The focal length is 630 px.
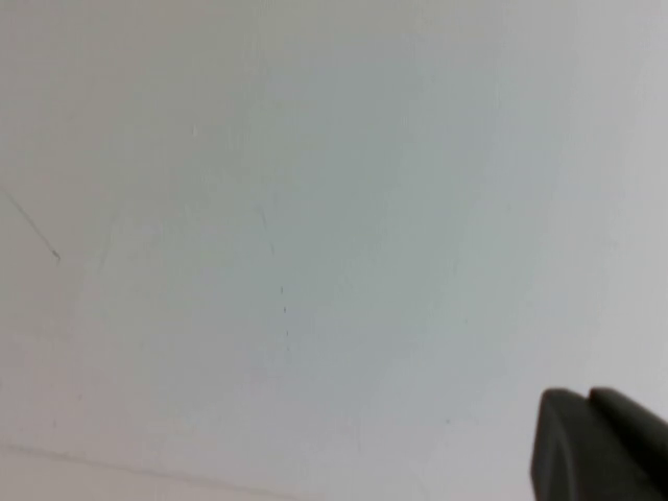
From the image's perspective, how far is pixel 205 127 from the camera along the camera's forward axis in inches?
20.40

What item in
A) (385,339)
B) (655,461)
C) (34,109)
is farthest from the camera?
(385,339)

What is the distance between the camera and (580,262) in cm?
55.7

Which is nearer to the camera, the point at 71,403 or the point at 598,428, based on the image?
the point at 598,428

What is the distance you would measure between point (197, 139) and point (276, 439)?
0.953 feet

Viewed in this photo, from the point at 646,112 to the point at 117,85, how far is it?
42.6 cm

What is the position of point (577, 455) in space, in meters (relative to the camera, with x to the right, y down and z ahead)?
(0.035, 0.028, 0.092)

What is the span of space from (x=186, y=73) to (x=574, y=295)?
0.382 meters

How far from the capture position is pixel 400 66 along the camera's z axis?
504 millimetres

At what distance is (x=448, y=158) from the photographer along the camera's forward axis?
20.77 inches

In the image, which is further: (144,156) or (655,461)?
(144,156)

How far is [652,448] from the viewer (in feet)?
0.305

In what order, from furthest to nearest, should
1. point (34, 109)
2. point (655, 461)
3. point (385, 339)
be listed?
point (385, 339) → point (34, 109) → point (655, 461)

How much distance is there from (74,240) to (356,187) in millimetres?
245

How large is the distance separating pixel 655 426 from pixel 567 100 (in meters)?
0.466

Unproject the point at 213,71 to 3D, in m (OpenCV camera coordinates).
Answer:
(-0.094, -0.153, 0.505)

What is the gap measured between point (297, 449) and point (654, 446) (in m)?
0.547

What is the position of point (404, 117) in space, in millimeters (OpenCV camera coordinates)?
(59, -120, 517)

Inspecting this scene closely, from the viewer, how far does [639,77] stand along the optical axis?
50.9cm

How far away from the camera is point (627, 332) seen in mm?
578

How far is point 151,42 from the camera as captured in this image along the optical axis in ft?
1.637

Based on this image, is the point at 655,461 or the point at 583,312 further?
the point at 583,312

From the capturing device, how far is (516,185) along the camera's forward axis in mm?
535
